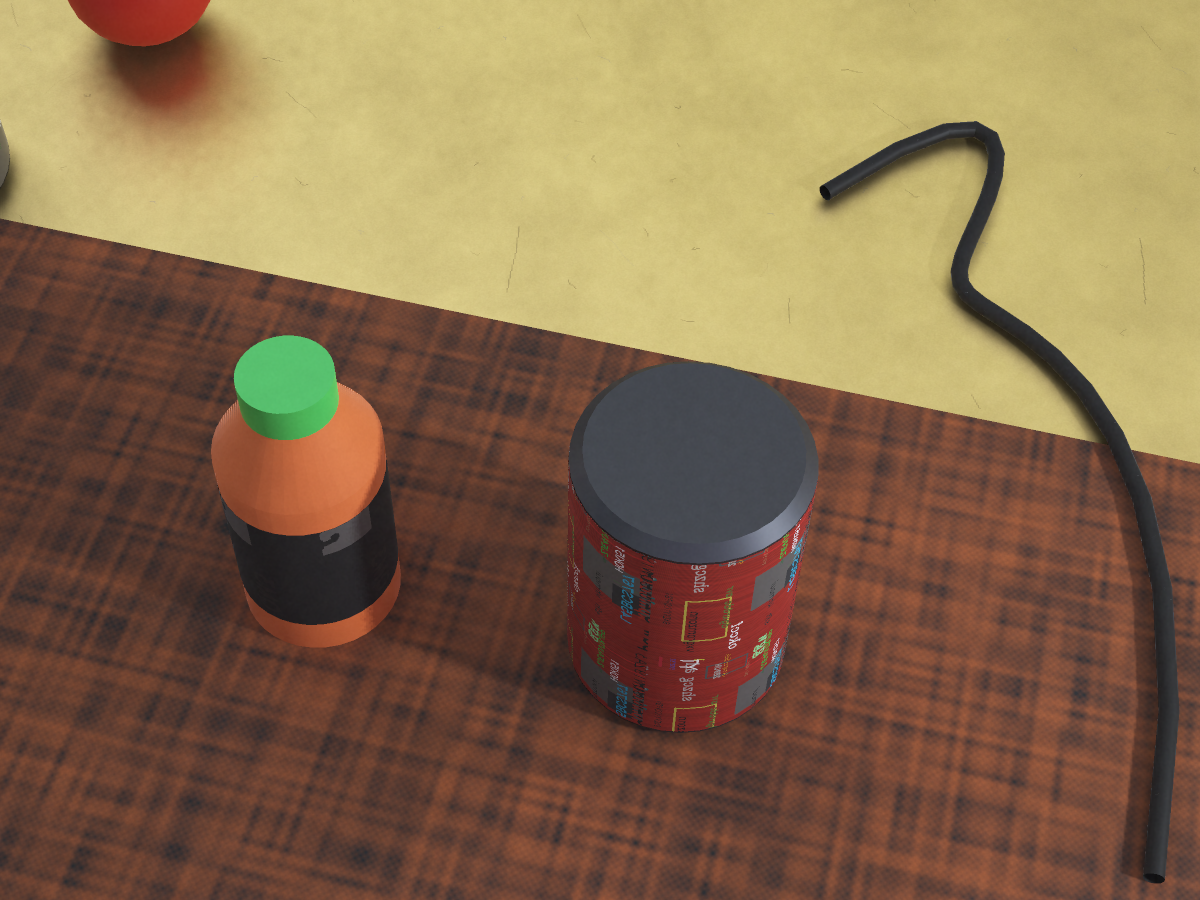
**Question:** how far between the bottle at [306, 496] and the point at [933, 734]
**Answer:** The direct distance between the bottle at [306, 496] and the point at [933, 734] works out to 22.1 cm.

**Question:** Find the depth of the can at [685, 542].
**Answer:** The estimated depth of the can at [685, 542] from the camera is 53.2 cm.

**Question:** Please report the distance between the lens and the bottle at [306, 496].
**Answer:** From the lens, the bottle at [306, 496] is about 57.0 cm away.

